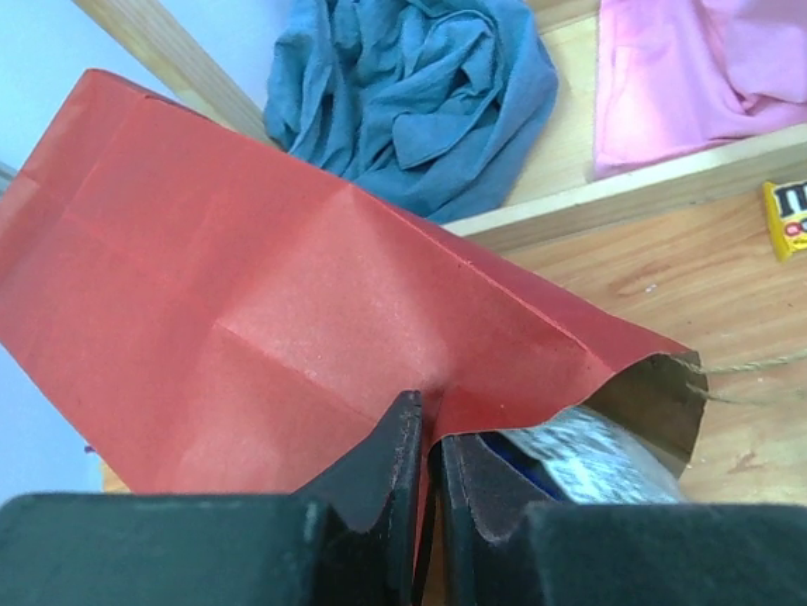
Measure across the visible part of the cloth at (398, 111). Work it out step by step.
Actual size ≈ 24.8 cm
Opposite edges: (266, 111), (550, 111)
Size in pixels = 550 - 266 = 284 px
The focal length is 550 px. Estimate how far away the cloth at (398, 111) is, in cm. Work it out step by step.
Distance from the camera = focal length · actual size / size in pixels = 550 · 24.8 / 284 = 48.0 cm
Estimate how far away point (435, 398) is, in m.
0.142
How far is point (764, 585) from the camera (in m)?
0.031
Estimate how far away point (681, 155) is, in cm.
43.7
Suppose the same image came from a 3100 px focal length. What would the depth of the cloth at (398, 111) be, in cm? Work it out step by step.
Distance from the camera = focal length · actual size / size in pixels = 3100 · 24.8 / 284 = 270.7 cm
